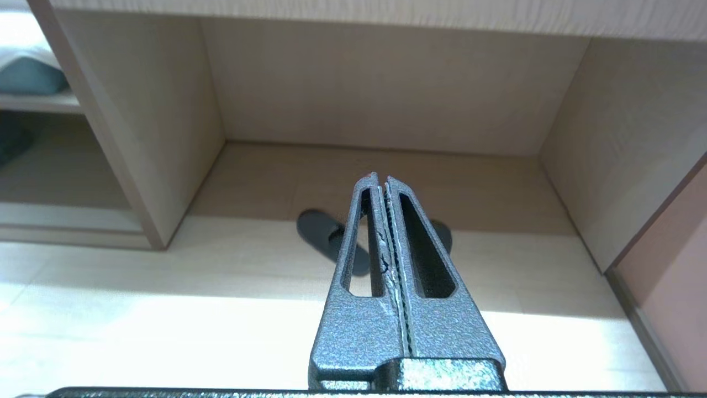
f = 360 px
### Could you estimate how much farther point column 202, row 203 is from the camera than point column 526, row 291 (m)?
0.197m

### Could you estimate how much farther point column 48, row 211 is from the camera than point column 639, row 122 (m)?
0.126m

